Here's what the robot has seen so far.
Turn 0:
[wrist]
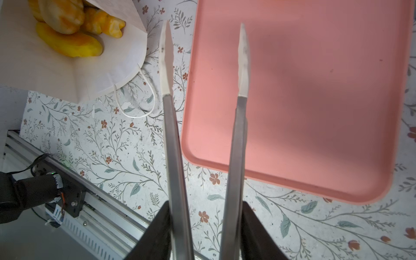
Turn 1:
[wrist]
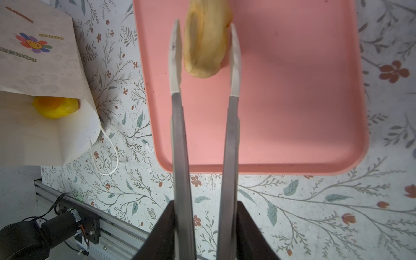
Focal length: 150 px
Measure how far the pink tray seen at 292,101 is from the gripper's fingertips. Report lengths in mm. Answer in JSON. {"estimate_mm": 145}
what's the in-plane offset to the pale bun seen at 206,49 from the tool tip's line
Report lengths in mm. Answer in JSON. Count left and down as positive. {"left_mm": -1, "down_mm": -87}
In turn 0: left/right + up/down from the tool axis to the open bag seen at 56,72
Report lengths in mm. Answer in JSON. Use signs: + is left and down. {"left_mm": 297, "down_mm": -48}
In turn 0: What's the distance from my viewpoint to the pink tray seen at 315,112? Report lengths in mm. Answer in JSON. {"estimate_mm": 195}
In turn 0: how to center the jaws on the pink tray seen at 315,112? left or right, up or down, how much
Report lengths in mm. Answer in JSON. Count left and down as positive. {"left_mm": -148, "down_mm": -15}
